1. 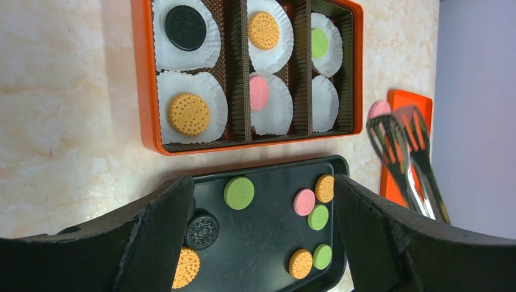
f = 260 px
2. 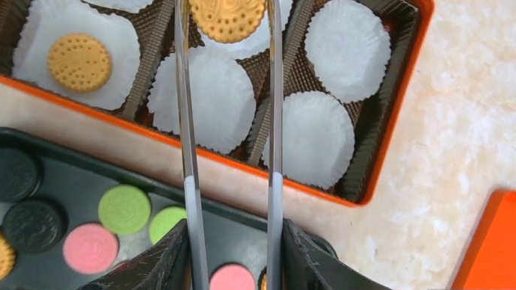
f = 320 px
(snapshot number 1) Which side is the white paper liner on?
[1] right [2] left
2
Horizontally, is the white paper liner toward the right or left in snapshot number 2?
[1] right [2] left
1
